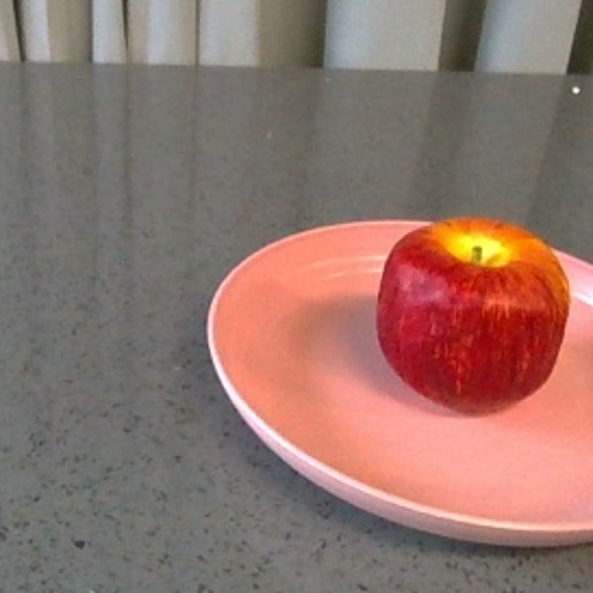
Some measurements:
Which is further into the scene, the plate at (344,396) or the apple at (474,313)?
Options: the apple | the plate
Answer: the plate
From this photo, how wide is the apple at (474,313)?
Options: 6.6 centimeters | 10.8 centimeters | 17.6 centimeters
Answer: 6.6 centimeters
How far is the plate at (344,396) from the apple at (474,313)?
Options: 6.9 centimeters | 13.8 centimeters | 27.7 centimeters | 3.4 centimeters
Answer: 6.9 centimeters
